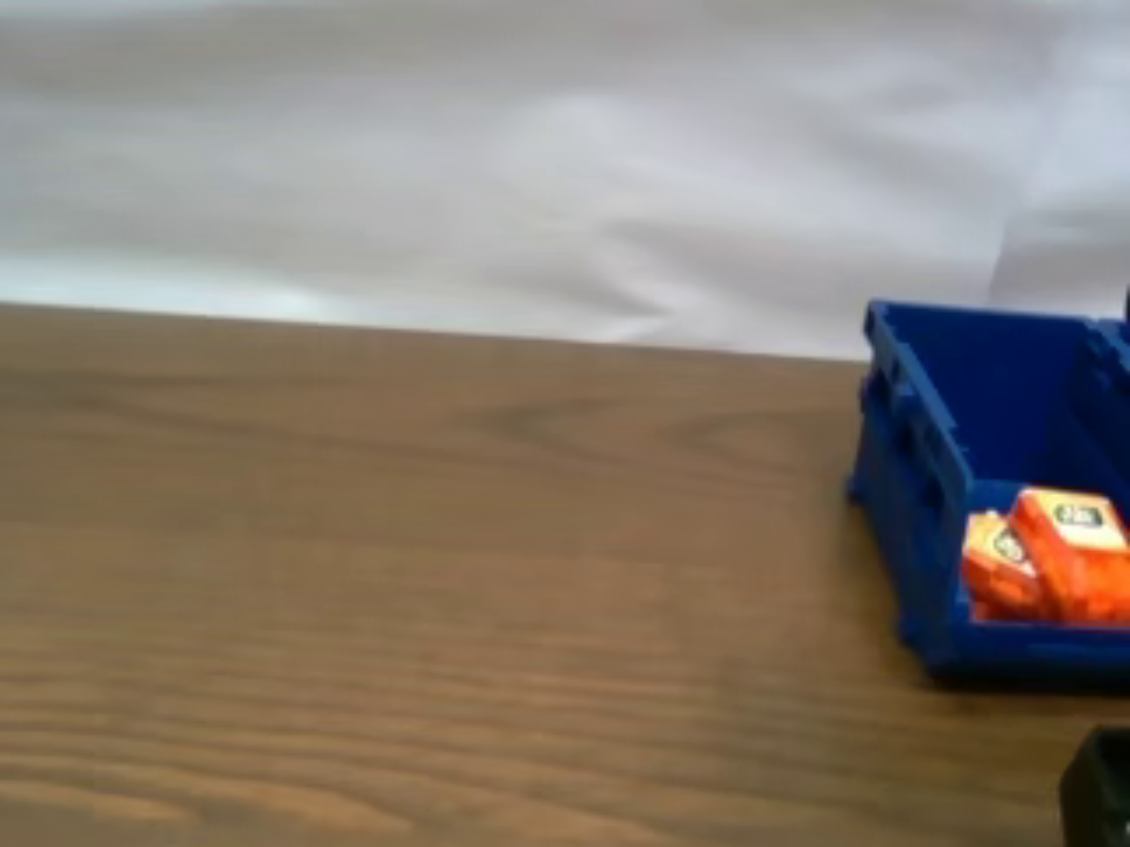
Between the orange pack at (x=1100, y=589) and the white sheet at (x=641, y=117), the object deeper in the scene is the white sheet.
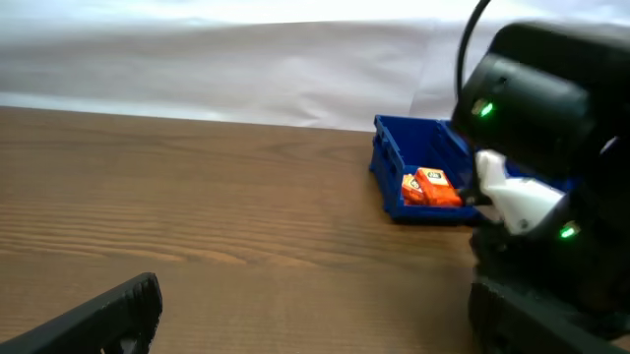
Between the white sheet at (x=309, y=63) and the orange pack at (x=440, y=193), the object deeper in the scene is the white sheet.
